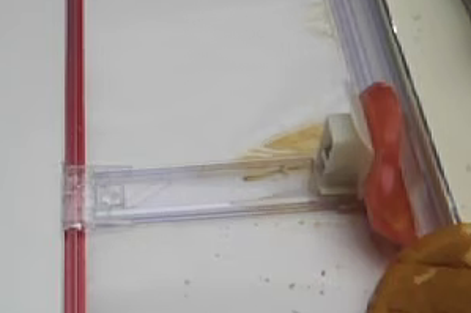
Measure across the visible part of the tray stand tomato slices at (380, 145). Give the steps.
Physical size ≈ 8.5 cm
Edge pixels: (373, 84), (394, 248)
Size in pixels = √((394 - 373)² + (248 - 84)²) = 165 px
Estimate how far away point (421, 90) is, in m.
0.442
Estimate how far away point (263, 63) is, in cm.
46.0
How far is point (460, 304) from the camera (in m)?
0.318
